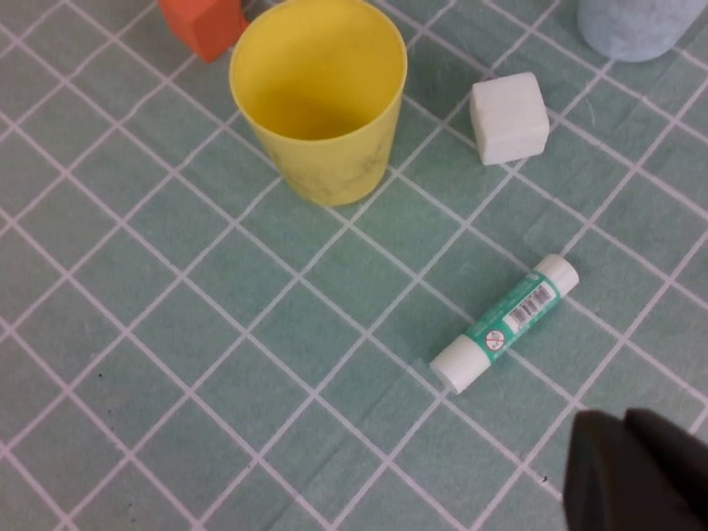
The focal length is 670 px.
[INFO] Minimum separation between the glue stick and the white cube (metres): 0.061
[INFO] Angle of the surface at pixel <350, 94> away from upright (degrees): 8
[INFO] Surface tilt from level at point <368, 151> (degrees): 83
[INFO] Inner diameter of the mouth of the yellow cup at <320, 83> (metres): 0.073
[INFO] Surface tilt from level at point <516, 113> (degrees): 3
